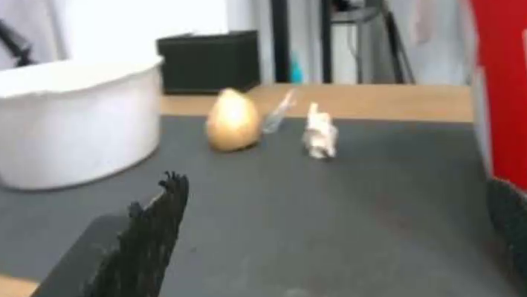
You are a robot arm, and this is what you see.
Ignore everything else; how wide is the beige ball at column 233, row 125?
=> 72 mm, roughly.
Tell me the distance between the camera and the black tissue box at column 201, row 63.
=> Estimated at 829 mm.
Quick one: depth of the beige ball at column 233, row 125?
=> About 485 mm.
